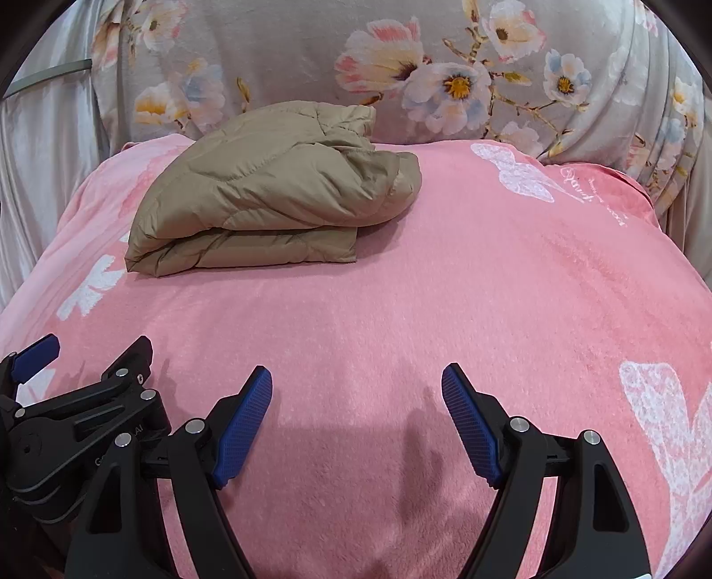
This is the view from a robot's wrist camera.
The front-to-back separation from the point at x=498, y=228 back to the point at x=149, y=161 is 13.4cm.
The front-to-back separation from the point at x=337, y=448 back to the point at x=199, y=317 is 6.5cm.
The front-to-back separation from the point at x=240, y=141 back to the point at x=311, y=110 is 11.1cm.
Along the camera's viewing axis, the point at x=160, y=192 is 19.1cm out.
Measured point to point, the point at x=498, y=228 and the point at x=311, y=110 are 29.3cm apart.
